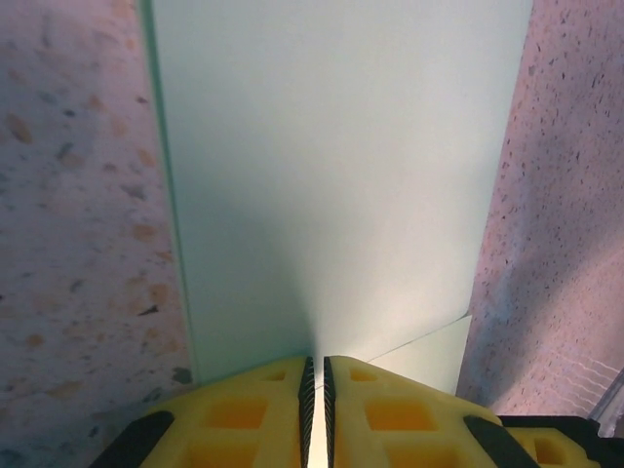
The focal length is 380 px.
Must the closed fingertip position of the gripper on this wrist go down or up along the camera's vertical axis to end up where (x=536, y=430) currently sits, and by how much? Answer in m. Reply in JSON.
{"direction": "down", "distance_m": 0.044}

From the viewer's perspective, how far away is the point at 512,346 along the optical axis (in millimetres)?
188

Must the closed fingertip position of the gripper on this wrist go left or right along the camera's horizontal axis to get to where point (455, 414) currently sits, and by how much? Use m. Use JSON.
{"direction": "right", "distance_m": 0.023}

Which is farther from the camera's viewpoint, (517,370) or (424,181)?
(517,370)

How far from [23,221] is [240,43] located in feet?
0.136

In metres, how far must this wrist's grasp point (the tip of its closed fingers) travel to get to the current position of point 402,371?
0.044

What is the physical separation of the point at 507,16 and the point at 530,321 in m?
0.152

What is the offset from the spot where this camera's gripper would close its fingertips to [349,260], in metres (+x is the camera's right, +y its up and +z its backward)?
(0.008, 0.028, 0.000)

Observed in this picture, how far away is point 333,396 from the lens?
72mm

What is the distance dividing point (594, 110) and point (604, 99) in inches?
0.45

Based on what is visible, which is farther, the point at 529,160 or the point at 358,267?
the point at 529,160

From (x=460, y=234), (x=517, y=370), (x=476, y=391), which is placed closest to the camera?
(x=460, y=234)

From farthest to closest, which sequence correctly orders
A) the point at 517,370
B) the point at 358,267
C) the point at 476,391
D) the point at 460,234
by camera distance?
the point at 517,370 → the point at 476,391 → the point at 460,234 → the point at 358,267

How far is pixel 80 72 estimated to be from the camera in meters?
0.049

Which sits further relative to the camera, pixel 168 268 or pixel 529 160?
pixel 529 160

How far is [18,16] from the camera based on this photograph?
0.044m

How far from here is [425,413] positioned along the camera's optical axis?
6.6 cm

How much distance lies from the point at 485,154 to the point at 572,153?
0.081m

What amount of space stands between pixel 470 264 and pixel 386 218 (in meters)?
0.054

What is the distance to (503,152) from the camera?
0.420 feet

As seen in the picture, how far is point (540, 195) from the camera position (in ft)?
0.519

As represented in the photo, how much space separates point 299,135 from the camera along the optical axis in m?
0.074

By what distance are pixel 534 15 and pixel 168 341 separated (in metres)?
0.138

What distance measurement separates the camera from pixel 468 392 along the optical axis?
6.62 inches

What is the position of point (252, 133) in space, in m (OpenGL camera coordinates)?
(-0.011, 0.018, -0.067)

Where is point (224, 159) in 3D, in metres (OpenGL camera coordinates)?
(-0.015, 0.013, -0.065)

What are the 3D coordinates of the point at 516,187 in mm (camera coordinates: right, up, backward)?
(77, 17, -142)
